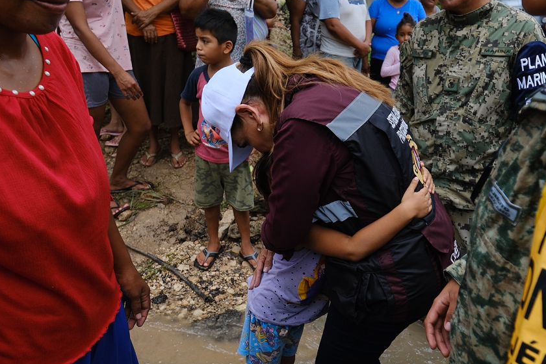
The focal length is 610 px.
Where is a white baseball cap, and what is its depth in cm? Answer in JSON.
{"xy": [225, 106], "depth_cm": 147.6}
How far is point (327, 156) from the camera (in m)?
1.290
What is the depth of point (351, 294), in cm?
134.8
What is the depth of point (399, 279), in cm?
133.1
